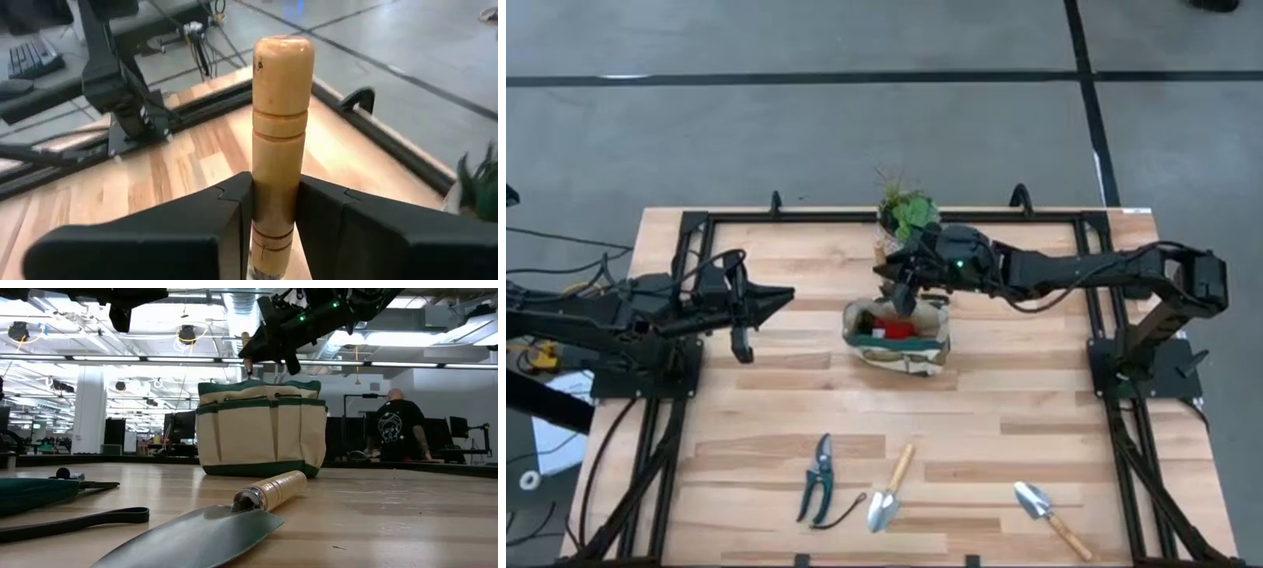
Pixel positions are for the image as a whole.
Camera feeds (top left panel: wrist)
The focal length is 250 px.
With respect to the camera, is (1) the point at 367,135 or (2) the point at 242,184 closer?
(2) the point at 242,184

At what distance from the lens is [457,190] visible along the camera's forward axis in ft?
0.626

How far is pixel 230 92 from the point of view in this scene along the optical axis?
23.02 inches

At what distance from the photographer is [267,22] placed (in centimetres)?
359.0

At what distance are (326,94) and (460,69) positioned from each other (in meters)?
2.249

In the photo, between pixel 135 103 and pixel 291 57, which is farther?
pixel 135 103

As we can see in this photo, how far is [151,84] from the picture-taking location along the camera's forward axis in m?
2.811

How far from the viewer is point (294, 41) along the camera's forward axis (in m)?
0.069

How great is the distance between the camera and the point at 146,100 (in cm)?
48.3

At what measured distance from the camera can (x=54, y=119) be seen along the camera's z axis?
8.404ft

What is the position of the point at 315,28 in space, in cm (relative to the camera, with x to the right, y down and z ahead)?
(82.0, -141.6, 316.2)

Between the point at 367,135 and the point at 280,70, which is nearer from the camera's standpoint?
the point at 280,70

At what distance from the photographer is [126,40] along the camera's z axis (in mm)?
742

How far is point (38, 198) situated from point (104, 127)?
198 mm

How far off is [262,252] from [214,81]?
611 mm

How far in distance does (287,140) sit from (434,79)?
2467 millimetres

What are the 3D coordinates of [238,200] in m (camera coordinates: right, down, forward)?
(-0.003, 0.015, 0.064)
